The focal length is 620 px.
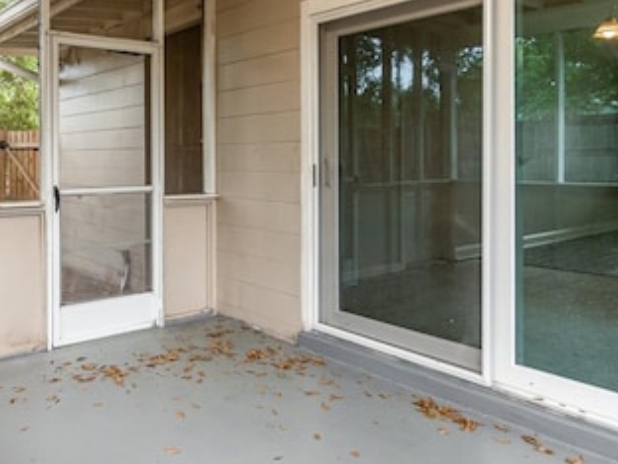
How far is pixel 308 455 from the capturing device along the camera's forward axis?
2902 millimetres

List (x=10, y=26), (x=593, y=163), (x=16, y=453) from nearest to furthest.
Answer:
(x=16, y=453)
(x=593, y=163)
(x=10, y=26)

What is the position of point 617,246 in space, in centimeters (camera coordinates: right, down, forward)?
(144, 7, 321)

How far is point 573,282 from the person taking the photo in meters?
3.33

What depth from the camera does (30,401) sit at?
3.33 meters

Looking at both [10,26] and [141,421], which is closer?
[141,421]

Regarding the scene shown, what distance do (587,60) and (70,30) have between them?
3.29m

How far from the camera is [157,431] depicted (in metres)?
3.06

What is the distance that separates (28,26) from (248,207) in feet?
6.94

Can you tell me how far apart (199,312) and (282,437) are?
238 centimetres

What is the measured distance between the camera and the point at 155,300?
4.92 metres

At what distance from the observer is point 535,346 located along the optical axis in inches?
135

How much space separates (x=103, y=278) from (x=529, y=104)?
313cm

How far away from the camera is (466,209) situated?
376 cm

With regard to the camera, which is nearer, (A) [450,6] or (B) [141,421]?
(B) [141,421]

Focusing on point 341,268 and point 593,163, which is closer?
point 593,163

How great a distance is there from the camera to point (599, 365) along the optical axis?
3.24 metres

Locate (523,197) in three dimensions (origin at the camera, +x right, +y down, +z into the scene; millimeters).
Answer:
(1098, -181, 3453)

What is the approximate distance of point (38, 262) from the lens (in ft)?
13.8

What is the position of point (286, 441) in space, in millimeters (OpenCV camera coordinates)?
(-123, 1018, 3035)

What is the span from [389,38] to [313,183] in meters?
1.09

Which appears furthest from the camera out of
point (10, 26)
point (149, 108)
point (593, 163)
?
point (149, 108)

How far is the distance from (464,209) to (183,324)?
2.50 m
